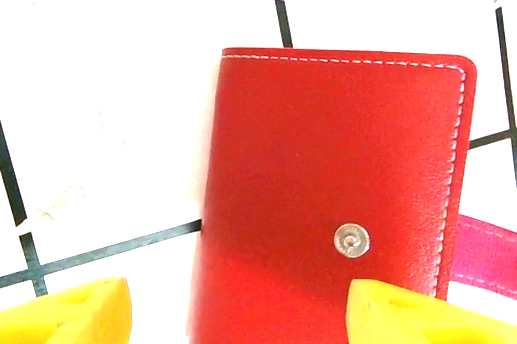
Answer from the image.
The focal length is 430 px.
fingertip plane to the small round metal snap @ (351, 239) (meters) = 0.022
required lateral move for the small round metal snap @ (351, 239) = right
